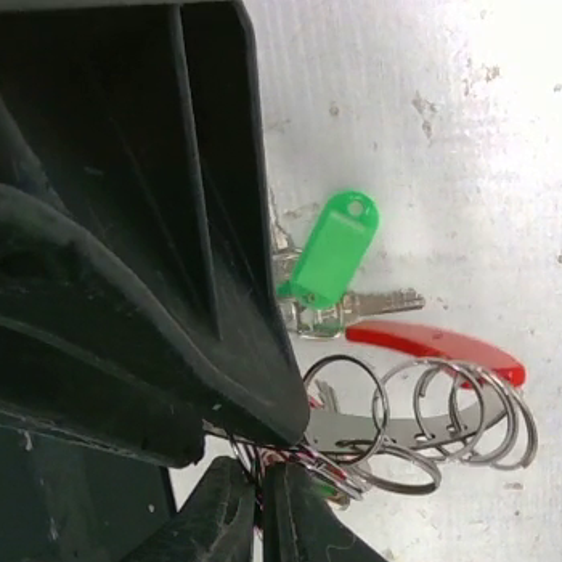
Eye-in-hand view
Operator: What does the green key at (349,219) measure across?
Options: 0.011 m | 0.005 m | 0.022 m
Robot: 0.022 m
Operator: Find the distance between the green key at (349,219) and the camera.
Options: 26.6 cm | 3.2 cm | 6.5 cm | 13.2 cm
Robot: 26.6 cm
